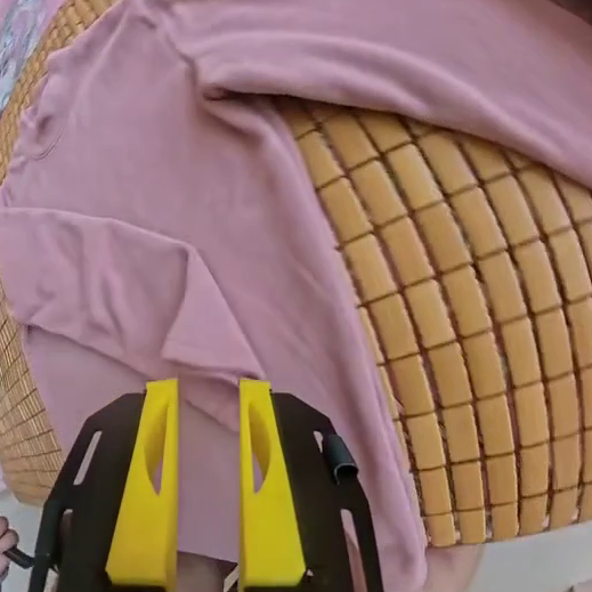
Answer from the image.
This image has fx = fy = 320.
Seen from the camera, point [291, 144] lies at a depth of 0.22 m.
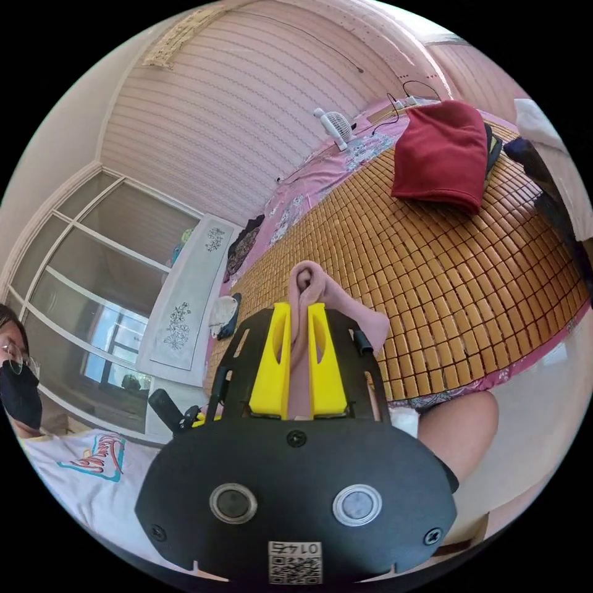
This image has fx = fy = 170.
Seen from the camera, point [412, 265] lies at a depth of 0.34 m.
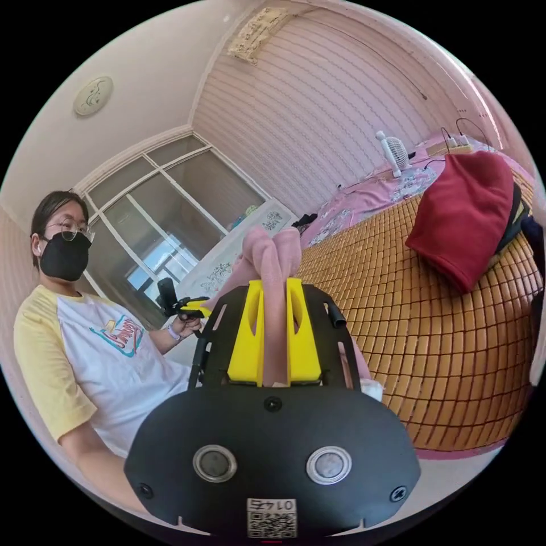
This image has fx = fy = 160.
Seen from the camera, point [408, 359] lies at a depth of 0.23 m.
